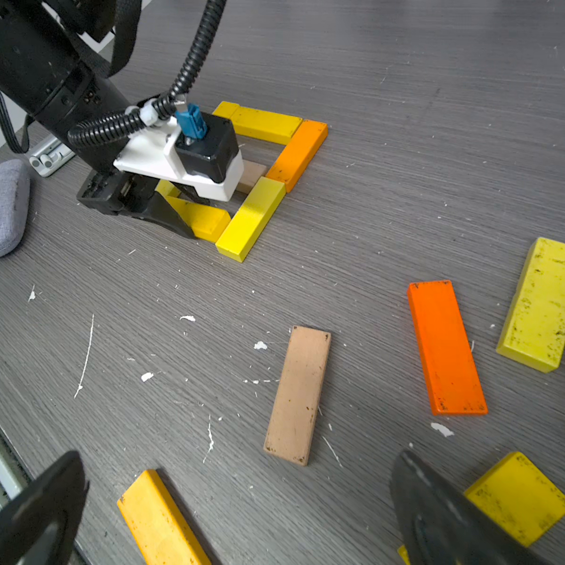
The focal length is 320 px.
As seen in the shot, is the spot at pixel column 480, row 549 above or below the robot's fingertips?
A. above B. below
B.
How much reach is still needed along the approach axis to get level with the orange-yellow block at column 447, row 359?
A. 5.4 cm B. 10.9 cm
B.
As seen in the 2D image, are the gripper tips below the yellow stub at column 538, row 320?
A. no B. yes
B.
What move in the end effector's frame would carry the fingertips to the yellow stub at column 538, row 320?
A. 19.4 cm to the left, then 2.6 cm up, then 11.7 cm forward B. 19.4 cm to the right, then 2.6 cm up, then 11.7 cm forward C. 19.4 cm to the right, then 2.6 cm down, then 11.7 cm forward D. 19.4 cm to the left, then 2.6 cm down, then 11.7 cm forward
C.
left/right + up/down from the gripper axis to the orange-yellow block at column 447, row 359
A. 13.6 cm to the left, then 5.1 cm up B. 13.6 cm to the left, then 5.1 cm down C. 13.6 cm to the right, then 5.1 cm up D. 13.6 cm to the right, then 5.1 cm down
D.
